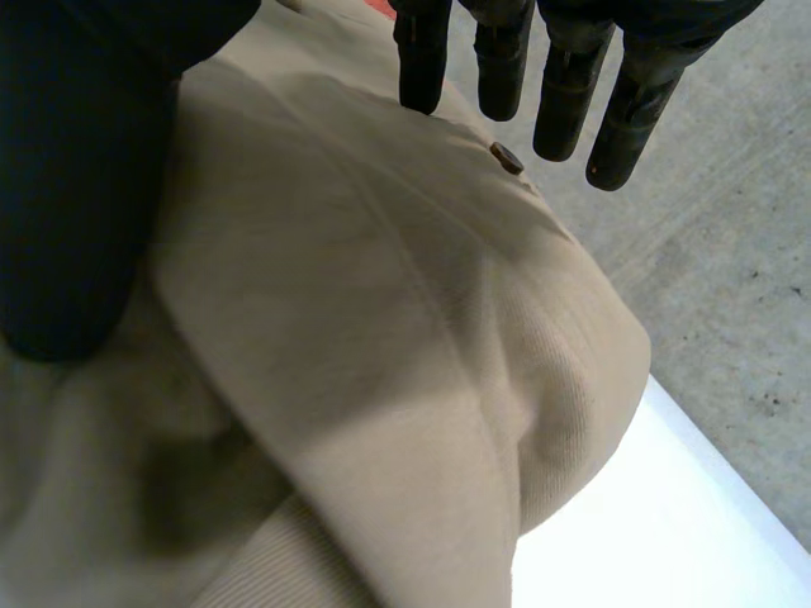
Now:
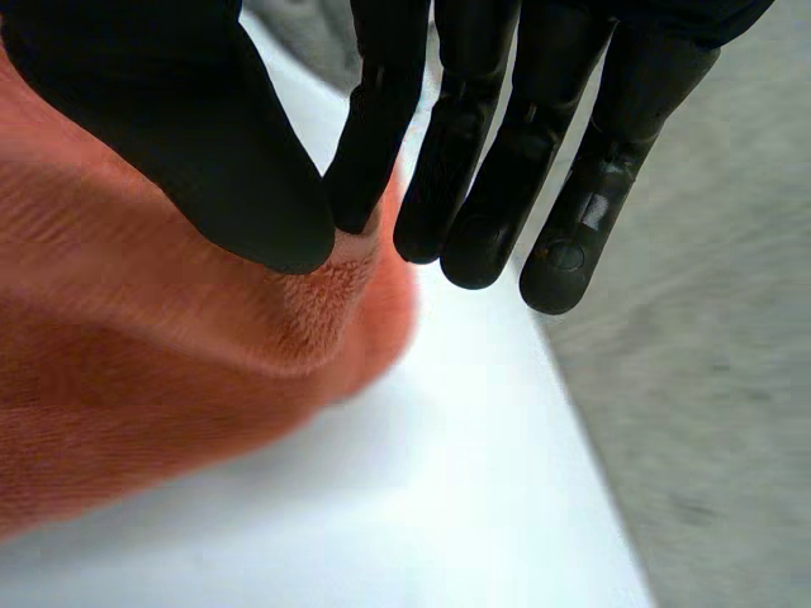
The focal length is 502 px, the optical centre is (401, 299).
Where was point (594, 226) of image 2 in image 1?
moved
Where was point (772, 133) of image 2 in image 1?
[737, 66]
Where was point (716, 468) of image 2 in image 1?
[777, 361]
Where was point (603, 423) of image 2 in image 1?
[662, 354]
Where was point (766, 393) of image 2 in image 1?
[800, 285]
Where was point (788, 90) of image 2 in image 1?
[740, 27]
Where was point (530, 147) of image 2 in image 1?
moved
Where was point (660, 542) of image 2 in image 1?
[748, 441]
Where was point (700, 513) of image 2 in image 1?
[775, 404]
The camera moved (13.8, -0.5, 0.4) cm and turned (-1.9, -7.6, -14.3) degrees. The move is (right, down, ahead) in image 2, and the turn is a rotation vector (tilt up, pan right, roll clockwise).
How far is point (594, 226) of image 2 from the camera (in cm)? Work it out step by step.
Same point in image 1: it moved, so can't triangulate
Estimated depth ≈ 11.9 cm
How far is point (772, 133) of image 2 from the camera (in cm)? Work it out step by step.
Same point in image 1: (737, 66)
Lens distortion: small
With the camera's turn undone = (737, 66) rotated by (1.9, 7.6, 14.3) degrees = (908, 129)
Parallax in x = 908 - 772 = 136 px
Pixels from centre = 908 - 401 = 507 px
Depth = (focal length · move right - pixels from centre · move ahead) / parallax = (502 · 13.8 - 507 · 0.4) / 136 = (6927.6 - 202.8) / 136 = 6724.8 / 136 = 49.4 cm
